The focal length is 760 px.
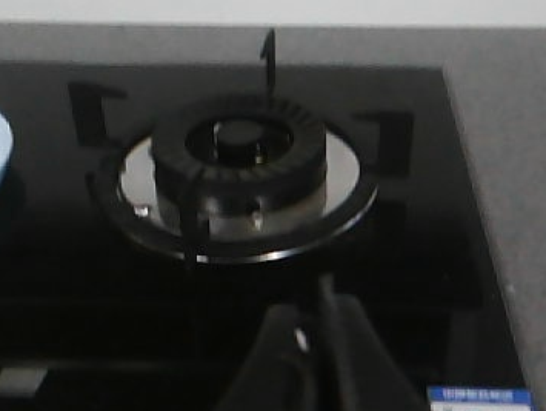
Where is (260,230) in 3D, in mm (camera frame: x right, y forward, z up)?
(-7, 431, -14)

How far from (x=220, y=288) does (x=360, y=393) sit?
0.32 metres

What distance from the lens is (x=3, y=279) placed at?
1.373ft

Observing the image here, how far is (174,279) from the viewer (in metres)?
0.41

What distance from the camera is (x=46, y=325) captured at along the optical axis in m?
0.39

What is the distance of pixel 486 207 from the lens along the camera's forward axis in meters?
0.47

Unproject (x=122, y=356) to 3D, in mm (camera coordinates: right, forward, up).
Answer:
(-72, 373, -72)

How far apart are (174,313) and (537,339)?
0.18m

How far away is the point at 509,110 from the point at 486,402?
11.18 inches

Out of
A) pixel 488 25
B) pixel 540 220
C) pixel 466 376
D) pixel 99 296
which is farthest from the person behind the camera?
pixel 488 25

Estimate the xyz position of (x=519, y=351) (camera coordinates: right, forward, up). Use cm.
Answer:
(12.0, 37.1, -7.1)

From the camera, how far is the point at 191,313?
393 mm

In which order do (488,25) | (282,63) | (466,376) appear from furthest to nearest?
(488,25) > (282,63) > (466,376)

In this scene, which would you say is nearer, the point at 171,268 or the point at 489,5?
the point at 171,268

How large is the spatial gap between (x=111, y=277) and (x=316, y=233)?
114 millimetres

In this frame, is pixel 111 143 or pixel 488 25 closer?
pixel 111 143

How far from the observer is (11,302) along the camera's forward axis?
1.328 ft

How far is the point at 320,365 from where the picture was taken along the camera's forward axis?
0.317ft

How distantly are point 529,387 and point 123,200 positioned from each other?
0.812 feet

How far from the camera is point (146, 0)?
0.72m

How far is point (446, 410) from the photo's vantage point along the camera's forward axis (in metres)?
0.34

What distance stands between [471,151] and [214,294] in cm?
21.8

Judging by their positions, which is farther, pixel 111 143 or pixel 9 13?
pixel 9 13
